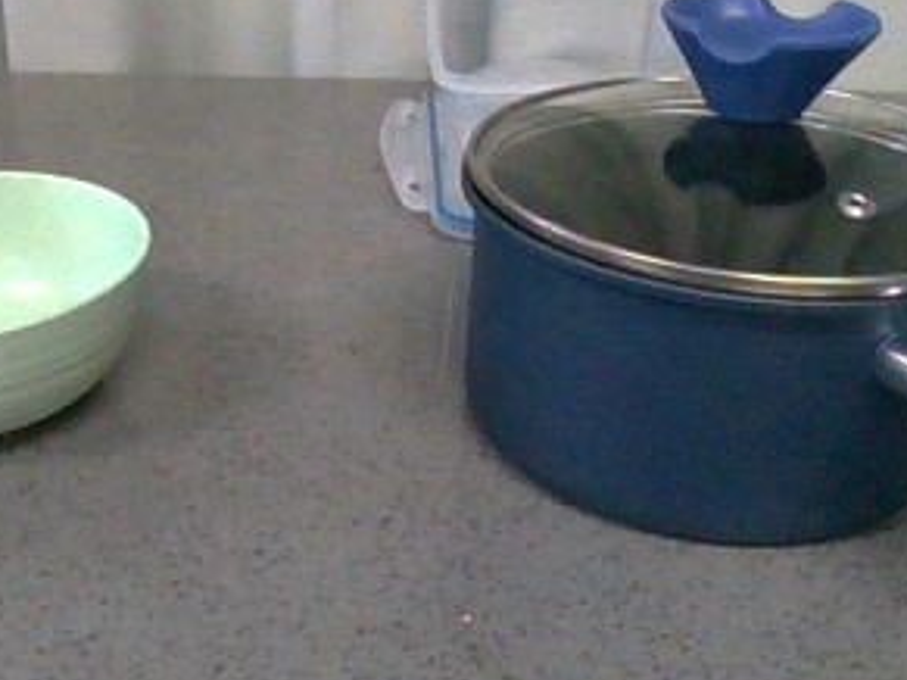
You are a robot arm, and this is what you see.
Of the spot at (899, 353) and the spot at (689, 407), the spot at (899, 353) is higher.
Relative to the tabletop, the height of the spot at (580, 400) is 4.0 cm.
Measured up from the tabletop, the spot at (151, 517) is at 0.0 cm.
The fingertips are 15.0 cm off the tabletop.
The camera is 22.0 cm above the tabletop.
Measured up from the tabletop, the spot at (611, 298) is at 7.5 cm.
